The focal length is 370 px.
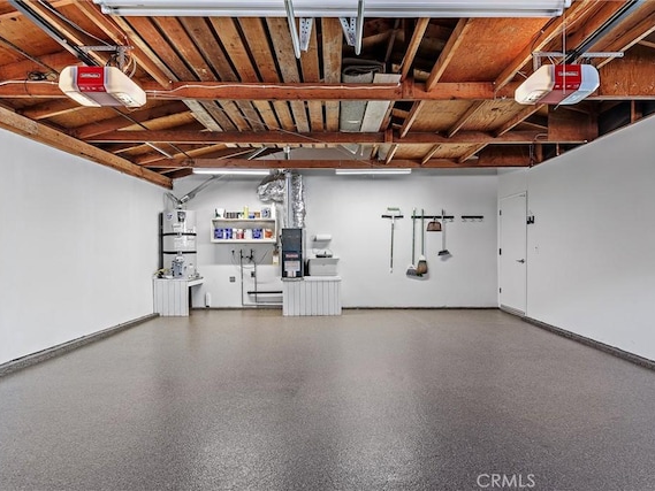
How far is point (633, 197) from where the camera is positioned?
388 centimetres

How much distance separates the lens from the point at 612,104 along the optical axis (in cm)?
412

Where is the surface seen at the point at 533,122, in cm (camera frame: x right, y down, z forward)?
(269, -161, 473)

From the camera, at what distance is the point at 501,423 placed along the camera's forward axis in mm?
2583

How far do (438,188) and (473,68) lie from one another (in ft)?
14.2

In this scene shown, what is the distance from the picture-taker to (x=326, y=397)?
308 centimetres

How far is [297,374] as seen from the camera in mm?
3634

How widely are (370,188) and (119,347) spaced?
491cm

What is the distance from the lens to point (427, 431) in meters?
2.49

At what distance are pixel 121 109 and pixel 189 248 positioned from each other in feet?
10.8

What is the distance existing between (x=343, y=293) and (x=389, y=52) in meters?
4.81

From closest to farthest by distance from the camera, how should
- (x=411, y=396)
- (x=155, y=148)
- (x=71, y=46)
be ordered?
(x=71, y=46)
(x=411, y=396)
(x=155, y=148)

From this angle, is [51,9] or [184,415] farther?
[184,415]

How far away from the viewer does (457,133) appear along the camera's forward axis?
183 inches

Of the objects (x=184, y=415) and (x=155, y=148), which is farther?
(x=155, y=148)

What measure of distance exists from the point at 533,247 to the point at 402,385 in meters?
3.88

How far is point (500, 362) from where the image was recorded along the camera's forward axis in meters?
3.92

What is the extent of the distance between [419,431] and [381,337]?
8.40ft

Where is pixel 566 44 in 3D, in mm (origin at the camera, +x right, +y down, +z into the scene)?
(1696, -1426, 2560)

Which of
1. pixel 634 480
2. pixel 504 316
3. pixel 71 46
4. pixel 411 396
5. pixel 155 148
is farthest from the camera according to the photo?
pixel 504 316

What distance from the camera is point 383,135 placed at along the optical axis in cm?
468

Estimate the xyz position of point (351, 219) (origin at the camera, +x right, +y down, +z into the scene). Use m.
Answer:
(0.48, -0.52, 7.23)

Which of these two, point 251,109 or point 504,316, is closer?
point 251,109
